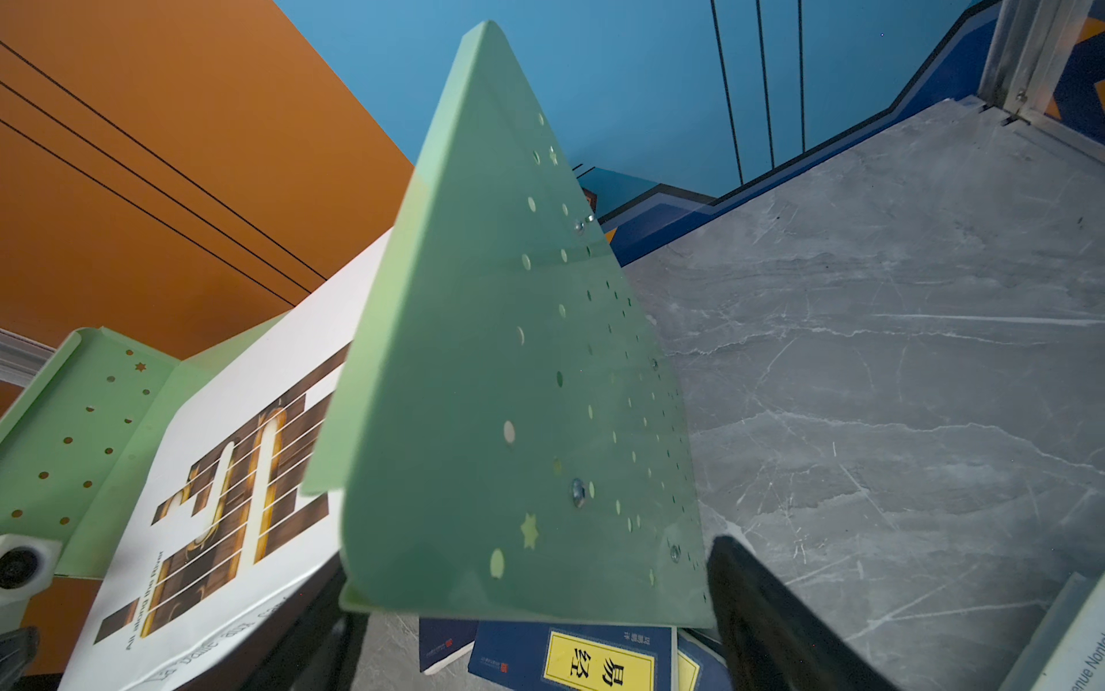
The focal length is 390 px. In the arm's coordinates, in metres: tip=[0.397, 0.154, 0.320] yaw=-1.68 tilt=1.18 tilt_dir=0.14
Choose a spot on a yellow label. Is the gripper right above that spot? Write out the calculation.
Yellow label: pixel (585, 665)
Spot straight below the gripper: (535, 556)
Gap right in the image ≈ -0.116 m, after correcting for the viewing angle (in raw pixels, the point is right of the landing spot)
Gap up in the image ≈ -0.029 m
Image right, in the arm's axes = (cos(yaw), sin(yaw)) = (cos(-1.68), sin(-1.68)) = (-0.109, -0.994)
Image up, in the arm's axes = (-sin(yaw), cos(yaw)) = (0.994, -0.109)
Move = gap right × image right + gap up × image up = -0.116 × (-0.109, -0.994) + (-0.029) × (0.994, -0.109) = (-0.016, 0.118) m
Target = tip + move = (0.397, 0.154) + (-0.016, 0.118) = (0.381, 0.272) m
Length of the move = √((-0.016)² + 0.118²) = 0.119 m
Lined up (within 0.02 m)? 0.119 ≥ 0.02, so no
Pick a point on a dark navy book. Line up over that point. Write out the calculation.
Dark navy book: pixel (527, 656)
Spot straight below the gripper: (535, 556)
Gap right in the image ≈ -0.169 m
Gap up in the image ≈ -0.024 m
Image right, in the arm's axes = (cos(yaw), sin(yaw)) = (cos(-1.68), sin(-1.68)) = (-0.109, -0.994)
Image up, in the arm's axes = (-sin(yaw), cos(yaw)) = (0.994, -0.109)
Move = gap right × image right + gap up × image up = -0.169 × (-0.109, -0.994) + (-0.024) × (0.994, -0.109) = (-0.005, 0.171) m
Target = tip + move = (0.397, 0.154) + (-0.005, 0.171) = (0.392, 0.325) m
Length of the move = √((-0.005)² + 0.171²) = 0.171 m
Lined up to begin with (within 0.02 m)? 0.171 ≥ 0.02, so no
